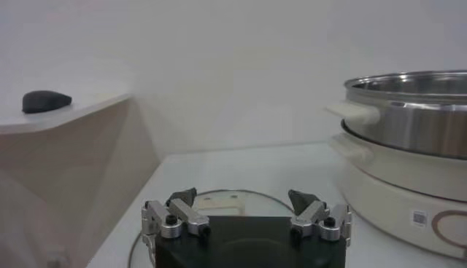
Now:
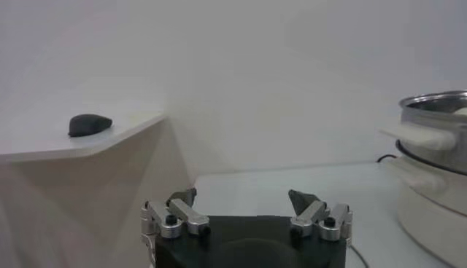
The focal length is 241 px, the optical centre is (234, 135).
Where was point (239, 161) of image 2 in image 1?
[206, 140]
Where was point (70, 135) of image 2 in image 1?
[24, 111]
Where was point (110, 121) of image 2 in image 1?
[69, 98]
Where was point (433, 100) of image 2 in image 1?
[375, 82]
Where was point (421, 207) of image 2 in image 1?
[356, 177]
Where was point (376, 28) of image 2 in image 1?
[337, 11]
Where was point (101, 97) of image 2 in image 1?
[62, 74]
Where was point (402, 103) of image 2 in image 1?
[347, 83]
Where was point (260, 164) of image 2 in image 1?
[226, 142]
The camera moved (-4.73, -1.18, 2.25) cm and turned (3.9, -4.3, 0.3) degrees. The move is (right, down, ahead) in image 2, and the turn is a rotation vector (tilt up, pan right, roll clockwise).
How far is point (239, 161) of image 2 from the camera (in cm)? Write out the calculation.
Same point in image 1: (206, 140)
Lens distortion: small
Corrected for the turn = (206, 140) rotated by (-3.9, 4.3, -0.3) degrees = (224, 156)
Shift in x = 224 - 239 = -15 px
Pixels from centre = 224 - 234 = -10 px
Depth = (focal length · move right - pixels from centre · move ahead) / shift = (241 · (-4.73) - (-10) · 2.25) / (-15) = (-1139.93 - (-22.5)) / (-15) = -1117.43 / (-15) = 74.5 cm
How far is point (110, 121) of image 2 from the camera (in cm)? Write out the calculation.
Same point in image 1: (69, 98)
Lens distortion: small
Corrected for the turn = (69, 98) rotated by (-3.9, 4.3, -0.3) degrees = (95, 117)
Shift in x = 95 - 110 = -15 px
Pixels from centre = 95 - 234 = -139 px
Depth = (focal length · move right - pixels from centre · move ahead) / shift = (241 · (-4.73) - (-139) · 2.25) / (-15) = (-1139.93 - (-312.75)) / (-15) = -827.18 / (-15) = 55.1 cm
